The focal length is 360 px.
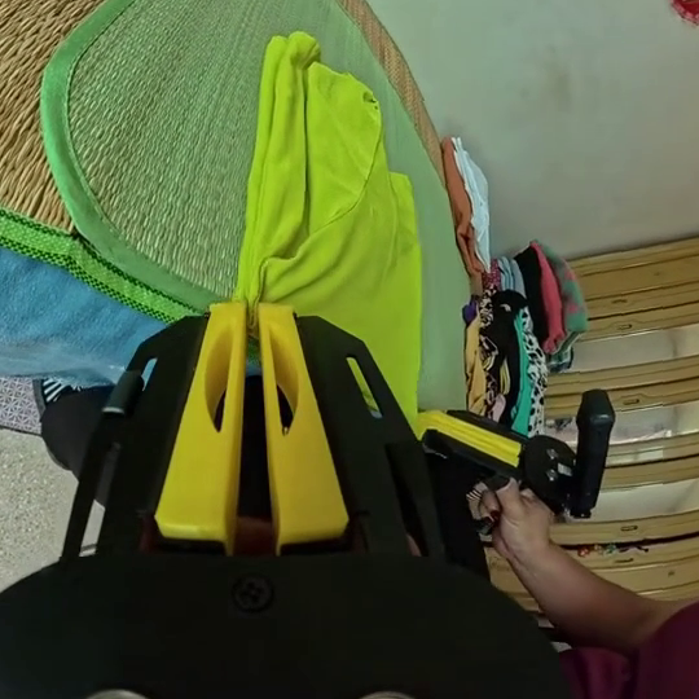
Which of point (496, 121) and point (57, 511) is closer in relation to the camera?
point (57, 511)

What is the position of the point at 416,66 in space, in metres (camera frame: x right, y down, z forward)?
(0.288, -0.940, 1.017)

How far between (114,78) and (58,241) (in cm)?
12.2

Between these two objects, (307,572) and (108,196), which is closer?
(307,572)

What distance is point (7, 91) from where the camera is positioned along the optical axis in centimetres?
9.4

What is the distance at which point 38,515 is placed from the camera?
1.697ft

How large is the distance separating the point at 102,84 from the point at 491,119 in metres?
1.458

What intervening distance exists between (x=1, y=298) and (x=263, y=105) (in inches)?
11.01

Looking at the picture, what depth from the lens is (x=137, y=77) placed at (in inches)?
6.52

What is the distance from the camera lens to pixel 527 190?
1.546 meters

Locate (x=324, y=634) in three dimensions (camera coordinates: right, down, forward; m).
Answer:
(-0.001, 0.043, 0.046)

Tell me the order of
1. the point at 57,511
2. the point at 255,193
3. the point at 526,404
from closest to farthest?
the point at 255,193
the point at 57,511
the point at 526,404

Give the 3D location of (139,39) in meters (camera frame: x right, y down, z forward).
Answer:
(-0.135, -0.223, 0.166)

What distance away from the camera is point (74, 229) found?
13.3 centimetres

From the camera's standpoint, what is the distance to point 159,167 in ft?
0.603

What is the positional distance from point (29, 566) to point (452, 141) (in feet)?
5.896

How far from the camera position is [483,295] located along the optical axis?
4.147ft

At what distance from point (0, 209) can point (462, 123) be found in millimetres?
1519

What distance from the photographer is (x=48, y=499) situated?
54.3cm

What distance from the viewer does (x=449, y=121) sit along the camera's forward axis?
4.023ft

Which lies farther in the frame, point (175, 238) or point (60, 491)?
point (60, 491)

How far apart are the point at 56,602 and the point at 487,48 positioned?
143.8cm

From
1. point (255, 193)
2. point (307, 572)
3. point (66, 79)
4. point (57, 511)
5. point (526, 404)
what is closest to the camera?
point (307, 572)
